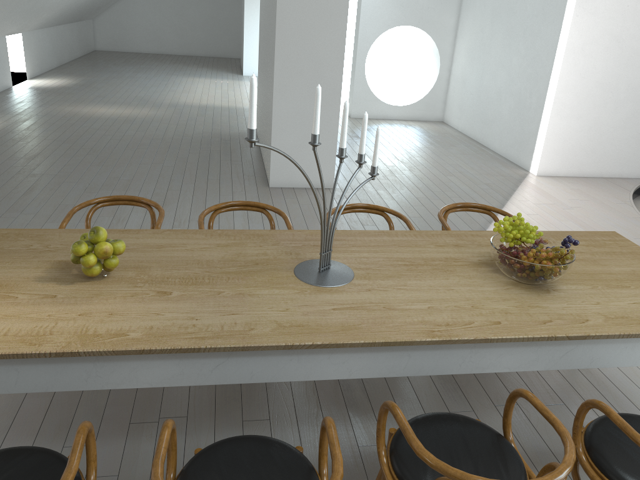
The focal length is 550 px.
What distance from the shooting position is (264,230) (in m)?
2.82

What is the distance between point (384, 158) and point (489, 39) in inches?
110

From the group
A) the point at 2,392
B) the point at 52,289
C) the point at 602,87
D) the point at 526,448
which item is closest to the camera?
the point at 2,392

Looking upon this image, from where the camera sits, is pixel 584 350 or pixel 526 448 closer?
pixel 584 350

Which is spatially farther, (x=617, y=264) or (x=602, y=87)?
(x=602, y=87)

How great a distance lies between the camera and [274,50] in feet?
18.0

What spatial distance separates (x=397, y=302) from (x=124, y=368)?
1050mm

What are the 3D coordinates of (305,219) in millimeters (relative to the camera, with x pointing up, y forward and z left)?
(34, 5166, 137)

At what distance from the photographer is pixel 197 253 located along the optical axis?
2512mm

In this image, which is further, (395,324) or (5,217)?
(5,217)

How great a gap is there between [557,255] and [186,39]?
55.8 feet

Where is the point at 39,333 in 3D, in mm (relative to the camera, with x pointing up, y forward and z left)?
(-369, 1857, 942)

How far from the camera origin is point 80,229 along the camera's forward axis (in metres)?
2.66

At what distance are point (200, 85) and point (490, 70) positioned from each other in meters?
6.38

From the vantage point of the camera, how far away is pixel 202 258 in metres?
2.47

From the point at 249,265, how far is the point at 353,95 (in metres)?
7.80

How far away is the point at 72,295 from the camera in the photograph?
209 centimetres

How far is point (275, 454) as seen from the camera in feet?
6.04

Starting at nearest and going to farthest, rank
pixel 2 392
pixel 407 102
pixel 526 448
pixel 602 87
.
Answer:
pixel 2 392
pixel 526 448
pixel 602 87
pixel 407 102

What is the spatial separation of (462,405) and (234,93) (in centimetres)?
966

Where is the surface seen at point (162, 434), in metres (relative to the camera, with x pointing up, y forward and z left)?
(-0.61, 1.61, 0.46)

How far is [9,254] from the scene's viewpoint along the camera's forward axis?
2.37 meters

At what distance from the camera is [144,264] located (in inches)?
93.3
